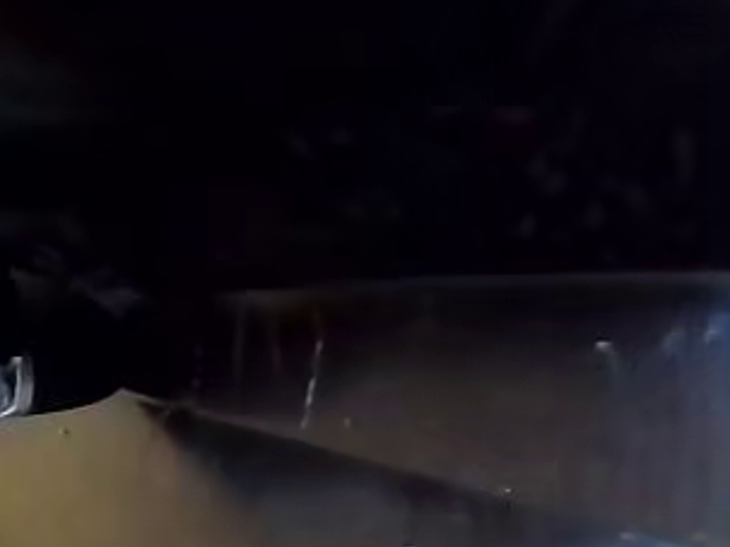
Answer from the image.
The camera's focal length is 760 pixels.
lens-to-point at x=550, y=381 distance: 8.7 centimeters
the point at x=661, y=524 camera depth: 7.2 centimeters
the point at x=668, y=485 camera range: 7.4 centimeters
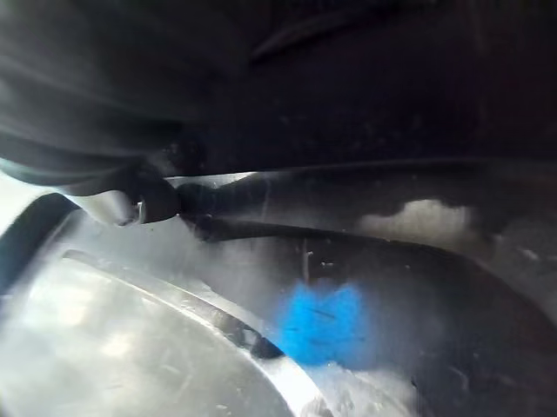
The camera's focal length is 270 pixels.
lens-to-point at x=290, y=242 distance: 10.9 centimeters
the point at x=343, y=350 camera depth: 8.9 centimeters
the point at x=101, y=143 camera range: 7.2 centimeters
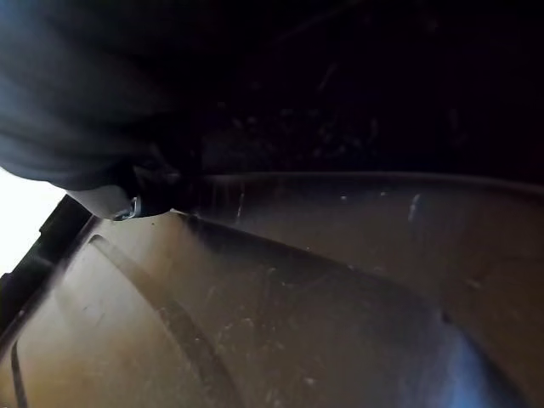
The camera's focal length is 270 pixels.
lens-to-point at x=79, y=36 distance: 5.6 centimeters
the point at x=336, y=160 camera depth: 7.7 centimeters
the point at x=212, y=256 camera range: 10.4 centimeters
